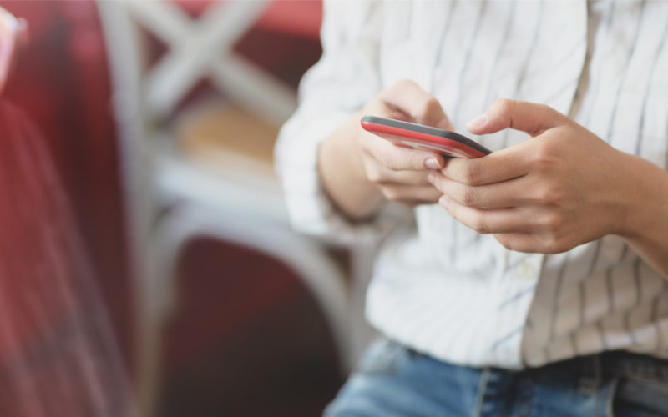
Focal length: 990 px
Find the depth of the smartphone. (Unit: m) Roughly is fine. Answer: 0.69 metres
